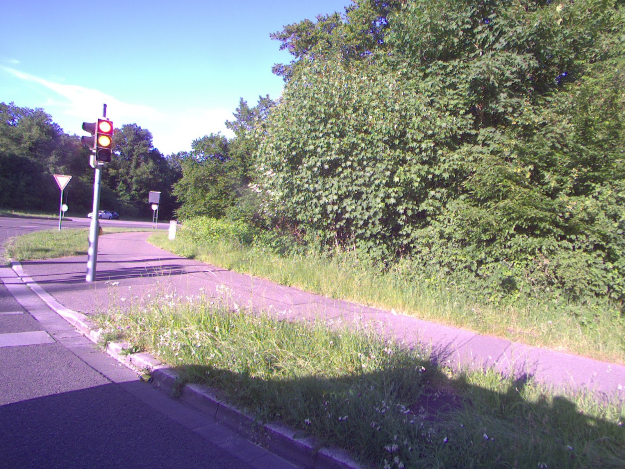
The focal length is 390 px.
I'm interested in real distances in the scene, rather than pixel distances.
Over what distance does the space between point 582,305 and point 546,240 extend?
1339 mm

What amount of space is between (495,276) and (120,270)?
9032 millimetres

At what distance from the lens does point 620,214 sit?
6529 mm

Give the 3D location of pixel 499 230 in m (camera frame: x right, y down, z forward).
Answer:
(3.84, -0.09, 7.69)

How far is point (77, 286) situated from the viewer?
7.72 m

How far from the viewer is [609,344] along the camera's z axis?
564 centimetres

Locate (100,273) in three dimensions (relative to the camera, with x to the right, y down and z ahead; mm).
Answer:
(-4946, 886, 9306)

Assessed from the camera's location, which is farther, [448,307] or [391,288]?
[391,288]

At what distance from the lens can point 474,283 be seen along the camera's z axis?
847 cm

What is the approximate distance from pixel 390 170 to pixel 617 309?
544cm

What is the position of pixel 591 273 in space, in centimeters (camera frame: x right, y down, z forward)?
(512, 68, 677)

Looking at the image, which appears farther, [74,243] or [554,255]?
[74,243]

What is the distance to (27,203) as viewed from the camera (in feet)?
205

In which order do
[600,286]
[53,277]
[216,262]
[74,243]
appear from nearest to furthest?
1. [600,286]
2. [53,277]
3. [216,262]
4. [74,243]

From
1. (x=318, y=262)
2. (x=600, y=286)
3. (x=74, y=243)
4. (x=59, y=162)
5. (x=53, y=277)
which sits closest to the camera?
(x=600, y=286)

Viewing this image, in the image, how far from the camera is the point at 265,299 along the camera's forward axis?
767 centimetres

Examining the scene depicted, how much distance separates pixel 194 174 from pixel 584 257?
25.5 m

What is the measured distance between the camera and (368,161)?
30.8ft

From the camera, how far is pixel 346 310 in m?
7.34

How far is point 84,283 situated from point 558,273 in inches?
370

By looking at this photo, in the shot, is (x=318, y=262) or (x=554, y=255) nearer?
(x=554, y=255)

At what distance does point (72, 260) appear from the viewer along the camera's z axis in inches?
429

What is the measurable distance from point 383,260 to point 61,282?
8169 millimetres
